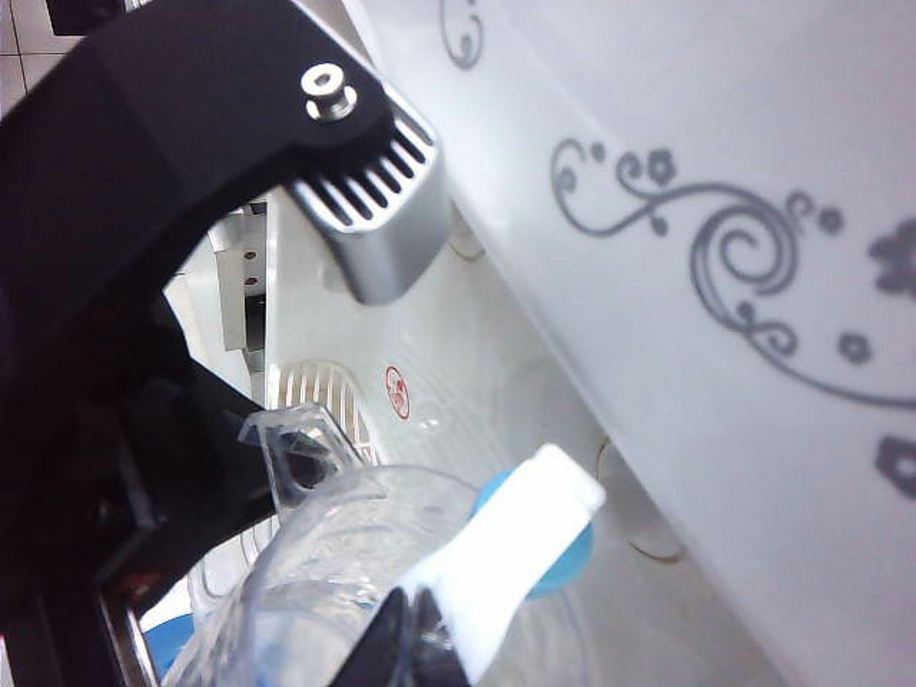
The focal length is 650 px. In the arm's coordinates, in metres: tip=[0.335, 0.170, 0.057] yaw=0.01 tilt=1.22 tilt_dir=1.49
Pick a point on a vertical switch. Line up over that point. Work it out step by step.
Vertical switch: pixel (501, 550)
Where the gripper would land: (405, 594)
Offset right in the image ≈ 0.014 m
Offset up in the image ≈ 0.008 m
Image right, in the arm's axes = (cos(yaw), sin(yaw)) = (cos(0.01), sin(0.01)) = (1.000, 0.010)
Image up, in the arm's axes = (-sin(yaw), cos(yaw)) = (-0.010, 1.000)
Move = offset right × image right + offset up × image up = 0.014 × (1.000, 0.010) + 0.008 × (-0.010, 1.000) = (0.014, 0.008) m
New position = tip + move = (0.335, 0.170) + (0.014, 0.008) = (0.349, 0.178) m
Distance to move = √(0.014² + 0.008²) = 0.016 m
Lined up to begin with (within 0.02 m)? 0.016 < 0.02, so yes
